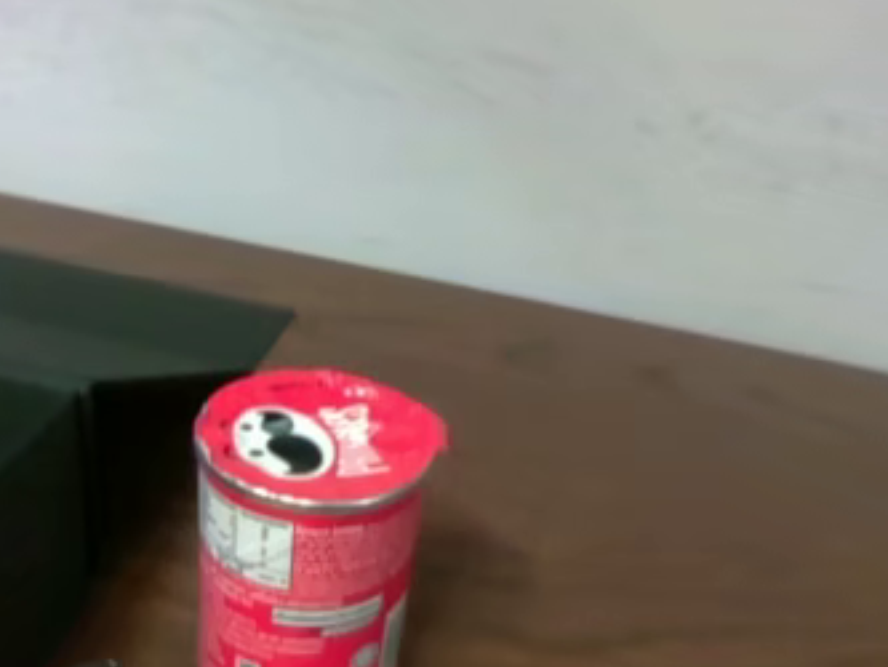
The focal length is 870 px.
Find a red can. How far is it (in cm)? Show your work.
Location: (321, 441)
Edges: (201, 557), (412, 557)
Span in the image = 412 - 201 = 211 px
Real span ≈ 6.0 cm
Distance from the camera = focal length × real span / span in the image = 870 × 6.0 / 211 = 24.7 cm
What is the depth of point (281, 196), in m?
0.606
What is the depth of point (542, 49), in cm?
55.0
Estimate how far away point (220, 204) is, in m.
0.611
